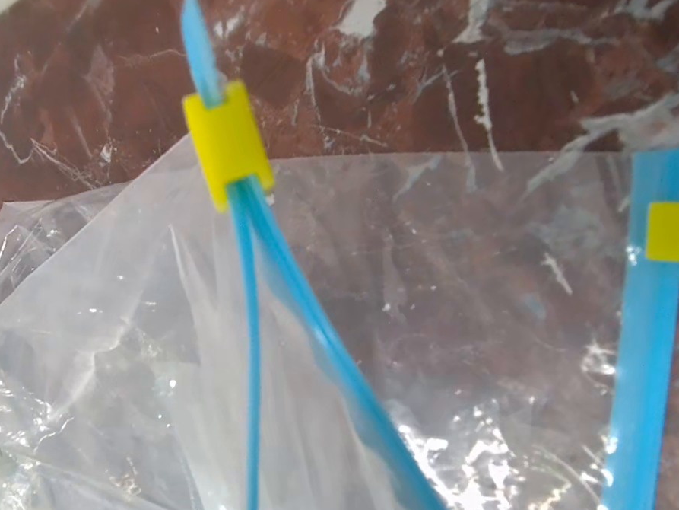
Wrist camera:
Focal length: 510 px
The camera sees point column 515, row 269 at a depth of 0.173 meters.
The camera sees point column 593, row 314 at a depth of 0.164 meters.
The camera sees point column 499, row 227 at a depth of 0.173 meters.
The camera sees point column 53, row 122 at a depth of 0.303 meters.
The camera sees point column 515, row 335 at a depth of 0.176 meters.
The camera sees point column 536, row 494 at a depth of 0.182 meters.
